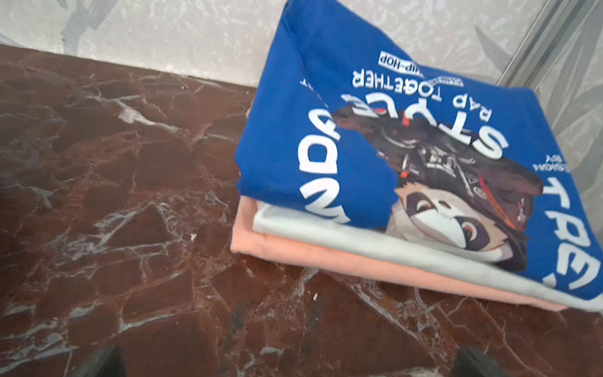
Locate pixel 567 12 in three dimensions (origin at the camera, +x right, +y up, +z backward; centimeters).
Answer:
(31.6, 19.8, -41.1)

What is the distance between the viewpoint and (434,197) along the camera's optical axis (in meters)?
0.236

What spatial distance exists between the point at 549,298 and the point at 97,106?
43.5 centimetres

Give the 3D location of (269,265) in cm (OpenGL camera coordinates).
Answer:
(-2.5, -5.5, -25.7)

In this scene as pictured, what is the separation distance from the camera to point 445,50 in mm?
466

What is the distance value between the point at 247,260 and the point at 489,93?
11.20 inches

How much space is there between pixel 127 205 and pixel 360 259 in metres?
0.187

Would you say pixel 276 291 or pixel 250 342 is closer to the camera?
pixel 250 342

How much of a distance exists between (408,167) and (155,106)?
276mm

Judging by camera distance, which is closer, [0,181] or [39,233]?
[39,233]

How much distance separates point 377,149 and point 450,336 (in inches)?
5.32

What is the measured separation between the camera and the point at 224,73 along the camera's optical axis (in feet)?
1.528

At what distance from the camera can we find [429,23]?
1.448ft

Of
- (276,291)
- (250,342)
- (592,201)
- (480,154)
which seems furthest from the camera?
(592,201)

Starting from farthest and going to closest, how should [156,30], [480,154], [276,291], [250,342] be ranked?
[156,30]
[480,154]
[276,291]
[250,342]

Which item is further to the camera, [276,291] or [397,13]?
[397,13]

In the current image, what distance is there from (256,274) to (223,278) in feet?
0.078

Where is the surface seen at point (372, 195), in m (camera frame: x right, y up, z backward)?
(0.046, -0.004, -0.226)

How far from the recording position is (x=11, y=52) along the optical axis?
37.6cm

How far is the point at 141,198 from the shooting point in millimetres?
273

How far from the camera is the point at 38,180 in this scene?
262mm

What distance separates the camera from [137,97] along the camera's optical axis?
36.7cm

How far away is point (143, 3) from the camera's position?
0.403 m
